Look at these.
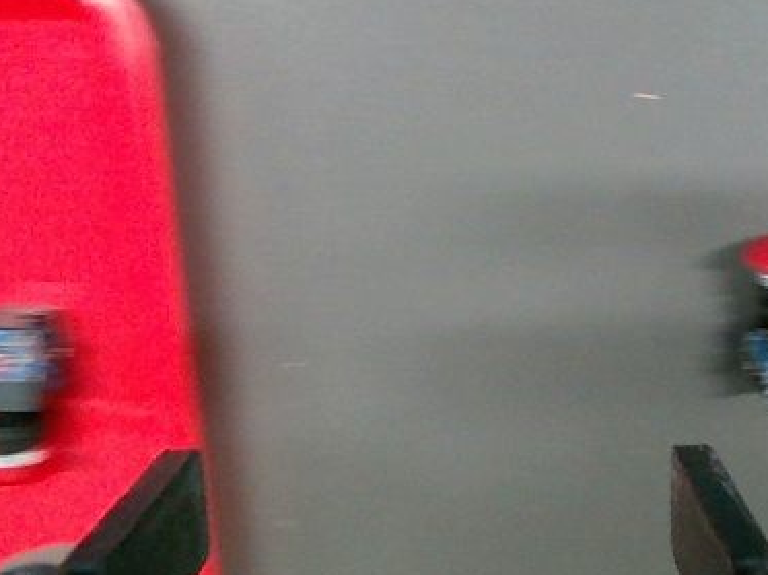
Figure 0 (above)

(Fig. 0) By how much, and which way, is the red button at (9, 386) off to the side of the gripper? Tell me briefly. 198 millimetres to the left.
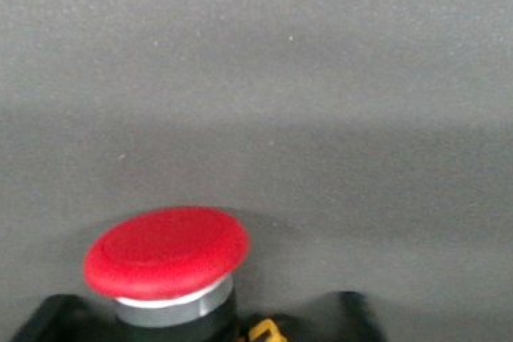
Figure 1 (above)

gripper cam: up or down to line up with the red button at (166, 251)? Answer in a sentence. Shift up.
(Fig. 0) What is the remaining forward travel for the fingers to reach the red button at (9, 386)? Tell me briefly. About 174 millimetres.
